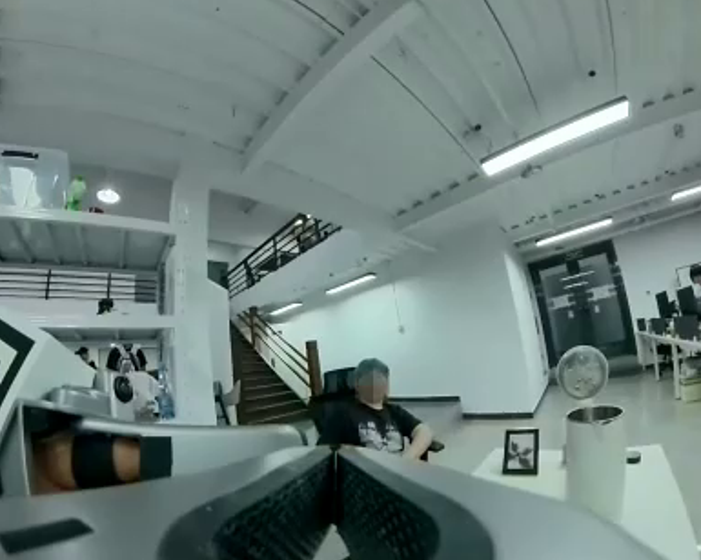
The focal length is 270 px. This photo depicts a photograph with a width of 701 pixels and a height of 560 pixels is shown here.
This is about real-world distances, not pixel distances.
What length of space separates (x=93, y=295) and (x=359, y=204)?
6.42m

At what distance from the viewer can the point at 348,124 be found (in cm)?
202.6

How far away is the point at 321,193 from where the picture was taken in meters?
2.71

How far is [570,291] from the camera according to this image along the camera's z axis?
4.38 m

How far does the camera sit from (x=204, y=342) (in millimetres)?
1459

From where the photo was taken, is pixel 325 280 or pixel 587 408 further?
pixel 325 280

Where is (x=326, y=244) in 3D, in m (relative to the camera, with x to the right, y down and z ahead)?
(-0.385, -0.584, 4.482)

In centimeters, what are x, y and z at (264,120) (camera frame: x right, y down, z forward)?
(-60.8, -117.9, 184.9)

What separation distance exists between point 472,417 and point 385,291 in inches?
101.64

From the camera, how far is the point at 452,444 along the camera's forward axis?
2.83m

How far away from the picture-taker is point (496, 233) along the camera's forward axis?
3831 mm

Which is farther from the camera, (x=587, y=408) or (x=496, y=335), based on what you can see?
(x=496, y=335)

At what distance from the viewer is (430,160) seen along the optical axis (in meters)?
2.55

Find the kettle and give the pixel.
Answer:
(598, 460)

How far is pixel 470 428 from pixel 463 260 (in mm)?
2451

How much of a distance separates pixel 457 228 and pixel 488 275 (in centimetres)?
85.9

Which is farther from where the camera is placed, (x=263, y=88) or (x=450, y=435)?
(x=450, y=435)

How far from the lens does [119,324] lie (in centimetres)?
88.5
